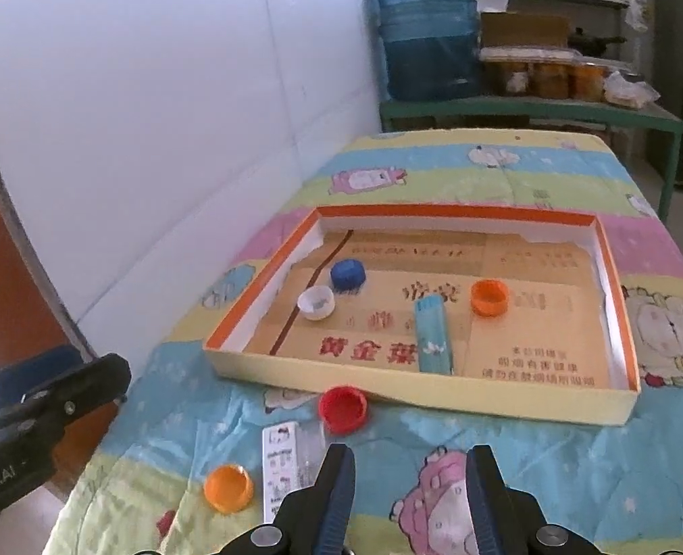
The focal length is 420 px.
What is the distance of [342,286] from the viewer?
14.27 inches

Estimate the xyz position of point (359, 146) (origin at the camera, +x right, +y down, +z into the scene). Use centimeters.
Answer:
(2.7, -25.5, 78.2)

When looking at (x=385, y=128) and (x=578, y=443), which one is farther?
(x=385, y=128)

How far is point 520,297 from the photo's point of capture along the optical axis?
0.312 metres

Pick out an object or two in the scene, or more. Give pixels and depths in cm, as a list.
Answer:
- light-blue box [433, 335]: 28.2 cm
- blue cap [348, 274]: 35.9 cm
- red cap [344, 407]: 25.8 cm
- orange cap [489, 298]: 31.4 cm
- white packet [286, 467]: 22.5 cm
- white cap [317, 301]: 35.7 cm

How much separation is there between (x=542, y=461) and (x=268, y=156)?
510 mm

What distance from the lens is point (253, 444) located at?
25.4cm

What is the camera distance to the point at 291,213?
55.1cm

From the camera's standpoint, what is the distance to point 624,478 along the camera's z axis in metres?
0.172

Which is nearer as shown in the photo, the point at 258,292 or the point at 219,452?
the point at 219,452

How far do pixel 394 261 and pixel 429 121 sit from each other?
2.872 ft

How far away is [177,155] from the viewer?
1.327ft

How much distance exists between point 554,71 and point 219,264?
0.967 meters

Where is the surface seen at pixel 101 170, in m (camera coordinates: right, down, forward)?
(-0.211, -0.101, 0.314)

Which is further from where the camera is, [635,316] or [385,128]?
[385,128]

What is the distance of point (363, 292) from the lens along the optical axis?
357 millimetres

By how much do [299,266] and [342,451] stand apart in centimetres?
31.2

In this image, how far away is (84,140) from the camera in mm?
292
